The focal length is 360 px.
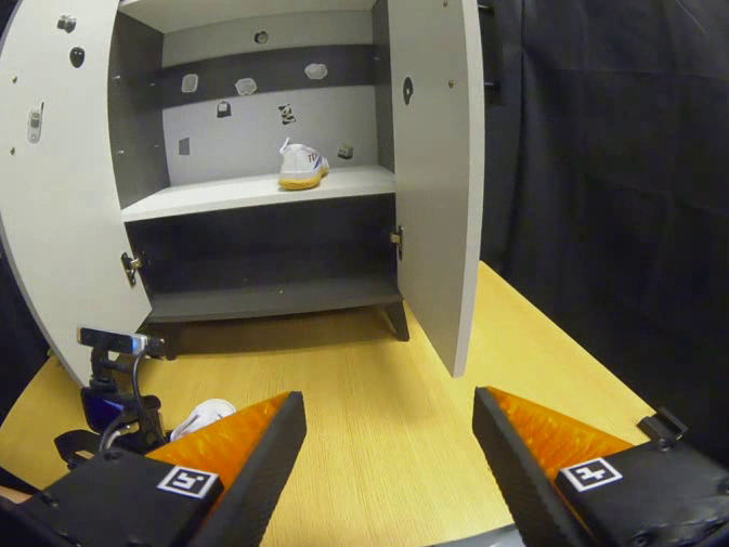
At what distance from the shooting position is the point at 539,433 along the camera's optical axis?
0.095m

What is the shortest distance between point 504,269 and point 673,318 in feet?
2.271

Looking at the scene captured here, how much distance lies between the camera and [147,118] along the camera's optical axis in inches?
21.42

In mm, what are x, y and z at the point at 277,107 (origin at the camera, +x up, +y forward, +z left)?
(408, 661, 197)

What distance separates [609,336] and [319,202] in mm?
939

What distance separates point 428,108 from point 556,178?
0.813 meters

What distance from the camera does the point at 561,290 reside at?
1001mm

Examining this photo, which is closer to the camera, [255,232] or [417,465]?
[417,465]

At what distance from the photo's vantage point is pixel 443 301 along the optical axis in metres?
0.374

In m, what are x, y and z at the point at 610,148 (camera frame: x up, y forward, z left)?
(0.364, 0.694, -0.661)

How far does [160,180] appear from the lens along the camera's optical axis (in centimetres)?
64.6

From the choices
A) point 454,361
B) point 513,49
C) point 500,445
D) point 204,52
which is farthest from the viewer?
point 513,49

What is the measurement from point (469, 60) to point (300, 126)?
559 mm

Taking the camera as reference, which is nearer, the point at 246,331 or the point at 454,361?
the point at 454,361

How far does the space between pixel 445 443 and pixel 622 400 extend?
0.986ft

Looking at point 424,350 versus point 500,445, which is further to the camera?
point 424,350

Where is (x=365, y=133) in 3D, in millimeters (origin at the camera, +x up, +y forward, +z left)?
(358, 723, 0)

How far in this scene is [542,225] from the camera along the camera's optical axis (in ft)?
3.348

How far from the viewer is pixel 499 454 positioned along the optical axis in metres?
0.102

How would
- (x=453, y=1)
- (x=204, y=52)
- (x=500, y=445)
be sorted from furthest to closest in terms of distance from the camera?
1. (x=204, y=52)
2. (x=453, y=1)
3. (x=500, y=445)

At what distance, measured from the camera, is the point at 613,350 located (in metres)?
0.826

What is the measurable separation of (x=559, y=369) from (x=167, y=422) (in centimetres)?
67.1

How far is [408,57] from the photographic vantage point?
1.089ft
